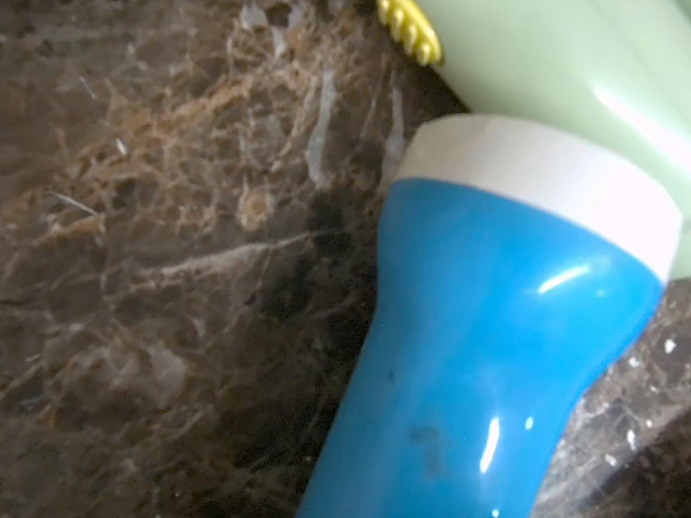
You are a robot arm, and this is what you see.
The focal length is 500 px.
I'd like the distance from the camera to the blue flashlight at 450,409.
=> 7.3 centimetres
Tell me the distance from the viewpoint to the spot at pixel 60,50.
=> 9.8 centimetres
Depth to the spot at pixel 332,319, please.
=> 10.6 centimetres
